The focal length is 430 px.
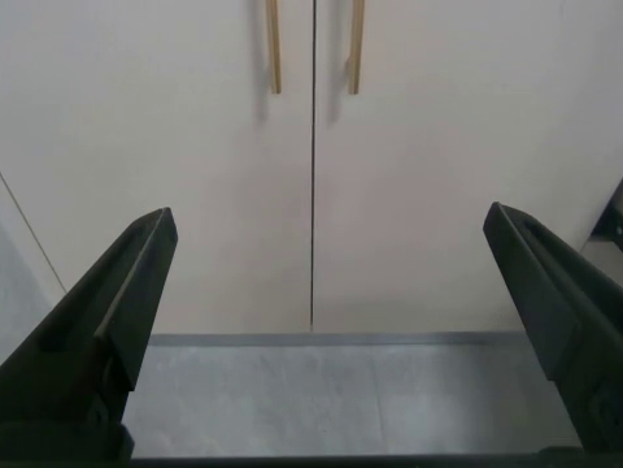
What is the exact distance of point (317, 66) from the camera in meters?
0.427

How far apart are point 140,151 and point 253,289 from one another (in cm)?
25.8

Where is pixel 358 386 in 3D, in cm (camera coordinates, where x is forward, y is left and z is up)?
(76.5, -8.5, -27.4)

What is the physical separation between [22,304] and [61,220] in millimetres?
158

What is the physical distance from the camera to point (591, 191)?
539 millimetres

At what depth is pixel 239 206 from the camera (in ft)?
1.762

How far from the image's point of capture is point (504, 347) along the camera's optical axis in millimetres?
826

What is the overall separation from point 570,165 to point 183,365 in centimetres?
69.4

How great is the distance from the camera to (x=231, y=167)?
50.0 centimetres

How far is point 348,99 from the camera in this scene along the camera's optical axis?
45.0 cm

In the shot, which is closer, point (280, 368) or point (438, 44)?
point (438, 44)

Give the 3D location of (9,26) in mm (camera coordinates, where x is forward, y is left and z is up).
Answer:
(399, 289, 198)

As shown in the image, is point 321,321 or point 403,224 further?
point 321,321

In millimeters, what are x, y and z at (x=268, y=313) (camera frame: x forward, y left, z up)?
(674, 69, -126)

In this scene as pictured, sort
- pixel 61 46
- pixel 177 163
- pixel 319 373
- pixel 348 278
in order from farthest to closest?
pixel 319 373
pixel 348 278
pixel 177 163
pixel 61 46

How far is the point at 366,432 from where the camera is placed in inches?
28.04

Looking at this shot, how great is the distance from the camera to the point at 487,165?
1.668ft

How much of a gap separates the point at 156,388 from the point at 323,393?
0.990 ft

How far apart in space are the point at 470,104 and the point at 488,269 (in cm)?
26.7

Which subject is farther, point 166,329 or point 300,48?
point 166,329

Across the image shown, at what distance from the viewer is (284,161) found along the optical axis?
1.628 feet

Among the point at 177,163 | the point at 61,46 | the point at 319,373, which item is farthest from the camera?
the point at 319,373

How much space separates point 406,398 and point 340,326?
0.191m
